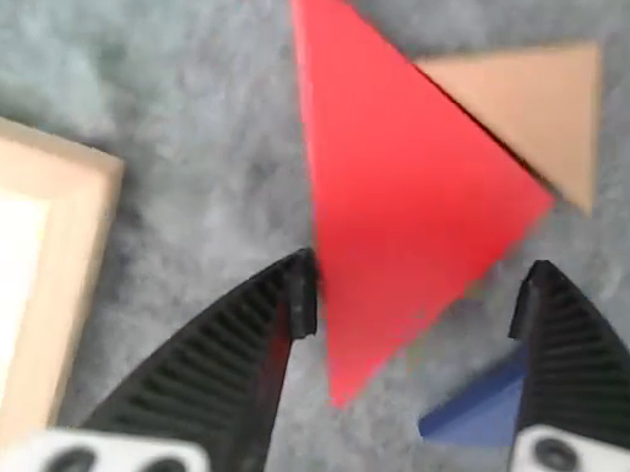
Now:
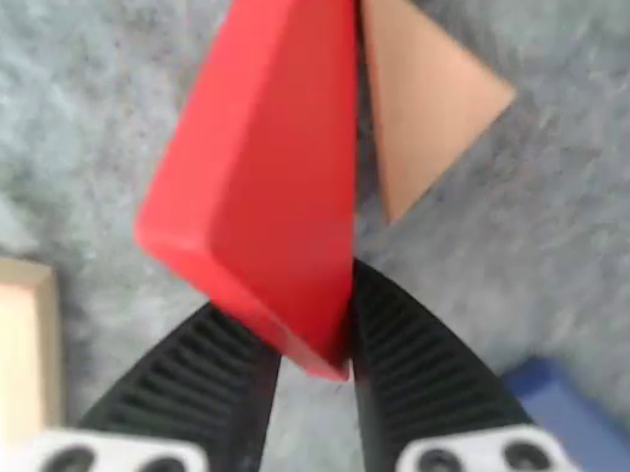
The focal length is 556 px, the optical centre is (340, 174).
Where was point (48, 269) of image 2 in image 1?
[119, 160]
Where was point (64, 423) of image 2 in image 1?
[83, 352]
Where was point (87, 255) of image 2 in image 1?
[162, 153]
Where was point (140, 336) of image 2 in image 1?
[194, 251]
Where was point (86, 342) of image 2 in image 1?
[134, 254]
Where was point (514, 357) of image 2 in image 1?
hidden
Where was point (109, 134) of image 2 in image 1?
[217, 20]
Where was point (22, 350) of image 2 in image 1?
[77, 244]
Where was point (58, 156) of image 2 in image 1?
[158, 37]
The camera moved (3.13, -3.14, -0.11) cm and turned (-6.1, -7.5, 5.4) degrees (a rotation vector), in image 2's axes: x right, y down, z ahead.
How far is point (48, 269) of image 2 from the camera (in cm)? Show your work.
In image 1: (119, 160)
Lens distortion: small
With the camera's turn undone = (119, 160) rotated by (6.1, 7.5, -5.4) degrees = (195, 119)
Shift in y = 119 − 269 = -150 px
Pixels from centre = 119 − 174 = -55 px
Depth = (focal length × move down − pixels from centre × move ahead) ÷ shift = (556 × (-3.14) − (-55) × (-0.11)) ÷ (-150) = (-1745.84 − 6.05) ÷ (-150) = -1751.89 ÷ (-150) = 11.7 cm
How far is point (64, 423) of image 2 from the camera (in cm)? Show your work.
In image 1: (83, 352)
Lens distortion: small
With the camera's turn undone = (83, 352) rotated by (6.1, 7.5, -5.4) degrees = (186, 300)
Shift in y = 300 − 423 = -123 px
Pixels from centre = 300 − 174 = 126 px
Depth = (focal length × move down − pixels from centre × move ahead) ÷ shift = (556 × (-3.14) − 126 × (-0.11)) ÷ (-123) = (-1745.84 − (-13.86)) ÷ (-123) = -1731.98 ÷ (-123) = 14.1 cm
